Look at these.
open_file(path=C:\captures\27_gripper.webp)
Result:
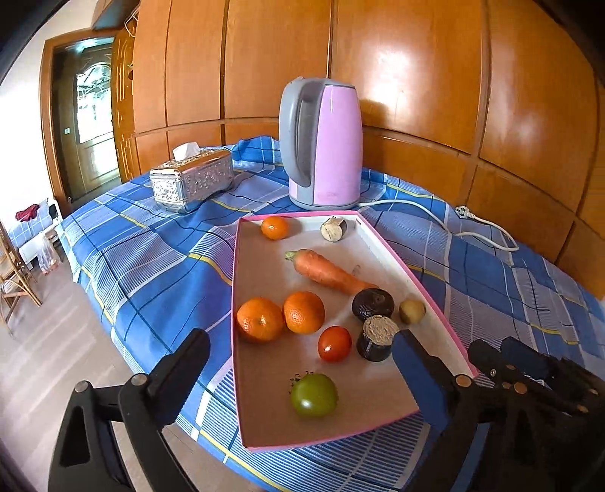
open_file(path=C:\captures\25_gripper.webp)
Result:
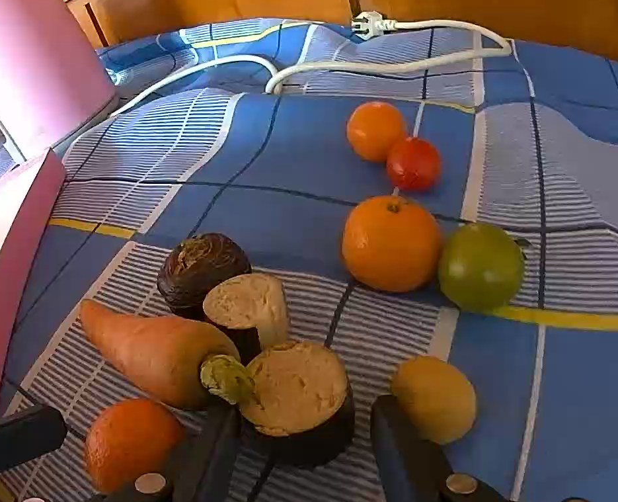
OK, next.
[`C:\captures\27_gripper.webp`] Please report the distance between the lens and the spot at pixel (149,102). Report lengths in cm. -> Roughly 73.9 centimeters.
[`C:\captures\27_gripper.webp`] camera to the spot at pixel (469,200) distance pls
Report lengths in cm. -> Roughly 45.0 centimeters.
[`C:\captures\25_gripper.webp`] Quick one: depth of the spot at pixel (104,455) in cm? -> Roughly 9.7 centimeters.
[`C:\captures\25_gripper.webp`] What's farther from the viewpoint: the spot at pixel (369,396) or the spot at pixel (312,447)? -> The spot at pixel (369,396).
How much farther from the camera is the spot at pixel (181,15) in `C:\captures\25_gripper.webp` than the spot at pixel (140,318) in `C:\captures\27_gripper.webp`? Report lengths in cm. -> 22.6 centimeters.
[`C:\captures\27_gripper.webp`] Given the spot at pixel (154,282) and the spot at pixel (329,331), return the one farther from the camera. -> The spot at pixel (154,282).
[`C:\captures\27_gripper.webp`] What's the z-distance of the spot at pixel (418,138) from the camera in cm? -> Roughly 44.4 centimeters.
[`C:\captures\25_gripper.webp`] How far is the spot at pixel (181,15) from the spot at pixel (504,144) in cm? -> Roughly 42.6 centimeters.
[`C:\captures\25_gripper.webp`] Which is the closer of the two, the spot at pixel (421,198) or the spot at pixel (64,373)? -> The spot at pixel (64,373).
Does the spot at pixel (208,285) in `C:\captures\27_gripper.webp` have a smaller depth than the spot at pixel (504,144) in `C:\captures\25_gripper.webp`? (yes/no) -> No.
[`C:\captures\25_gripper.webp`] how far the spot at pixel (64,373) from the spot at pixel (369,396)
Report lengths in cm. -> Roughly 13.8 centimeters.
